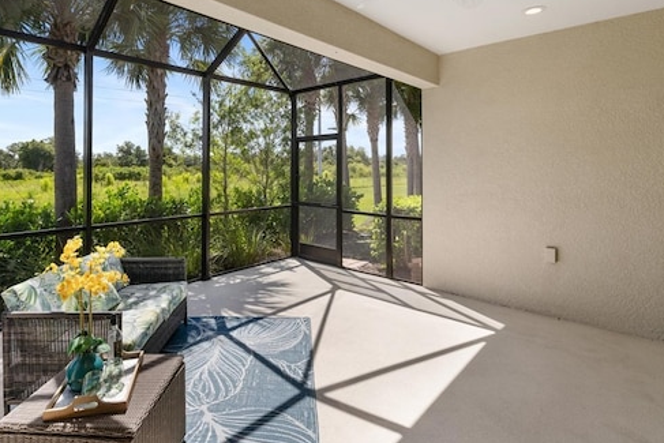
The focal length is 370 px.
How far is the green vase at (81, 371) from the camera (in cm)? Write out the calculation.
Endpoints: (97, 353), (67, 385)
Physical span ≈ 18.9 cm
Span in pixels = √((97 - 67)² + (385 - 353)²) = 44 px
Distance from the camera = focal length · physical span / span in pixels = 370 · 18.9 / 44 = 158.9 cm
